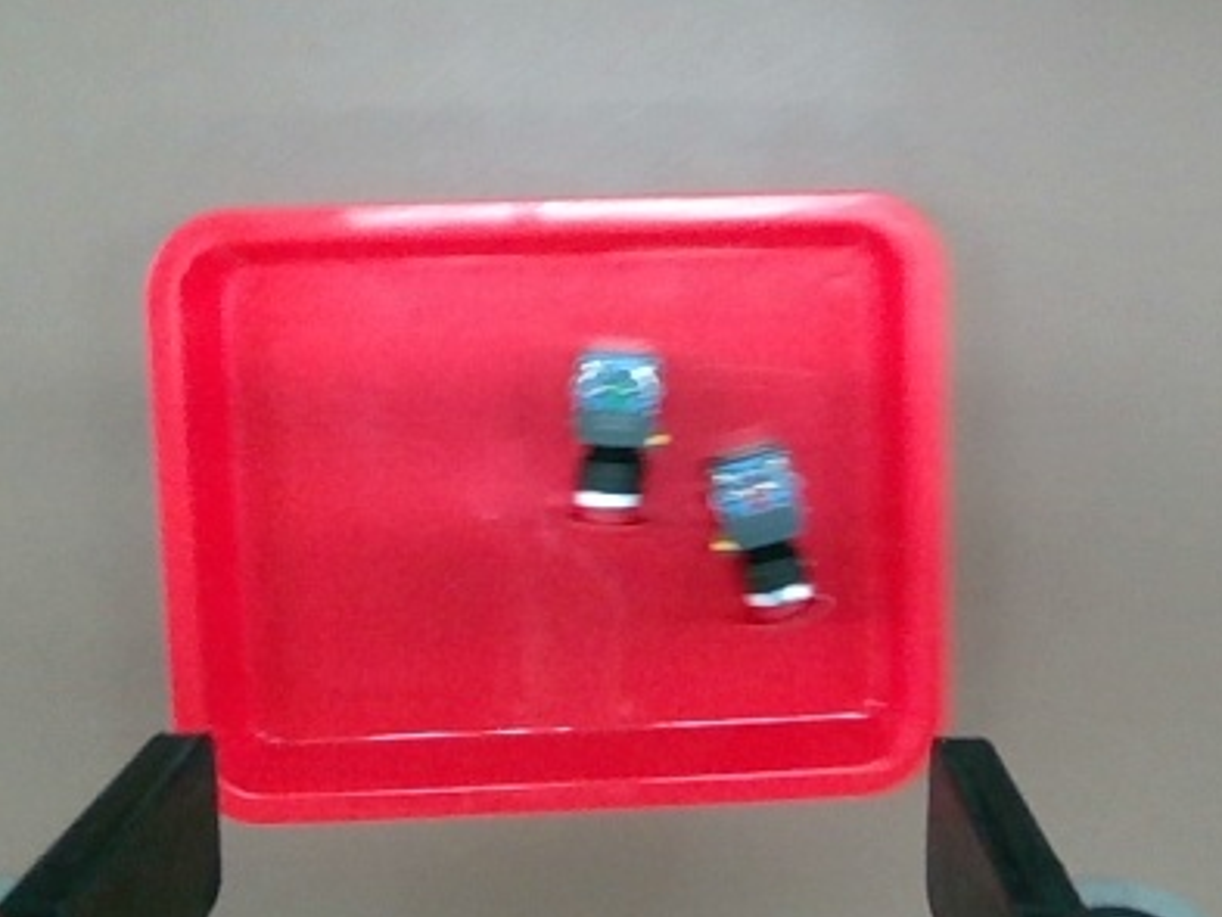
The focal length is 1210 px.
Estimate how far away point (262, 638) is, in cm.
54.9
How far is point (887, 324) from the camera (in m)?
0.545
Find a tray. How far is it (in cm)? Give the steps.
Location: (405, 635)
Opposite edges: (164, 517), (944, 497)
Size in the image = sqrt((944 - 164)^2 + (517 - 497)^2) = 780 px
True size ≈ 33.9 cm
Distance from the camera = focal length * true size / size in the image = 1210 * 33.9 / 780 = 52.6 cm
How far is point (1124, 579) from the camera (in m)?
0.561
